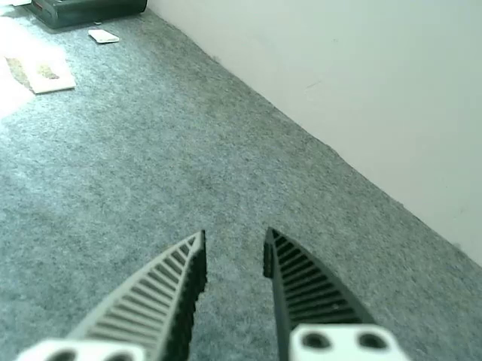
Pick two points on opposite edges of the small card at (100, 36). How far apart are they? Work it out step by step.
Actual size ≈ 3.1 cm
Edges: (89, 36), (117, 36)
Size in the image = 117 - 89 = 28 px
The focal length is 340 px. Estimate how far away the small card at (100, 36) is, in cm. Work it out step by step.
Distance = focal length × actual size / size in the image = 340 × 3.1 / 28 = 37.6 cm
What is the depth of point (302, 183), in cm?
36.2
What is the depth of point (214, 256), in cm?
25.7
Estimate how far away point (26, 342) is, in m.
0.174
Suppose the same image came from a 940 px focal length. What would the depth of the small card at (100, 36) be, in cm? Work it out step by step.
Distance = focal length × actual size / size in the image = 940 × 3.1 / 28 = 104.1 cm
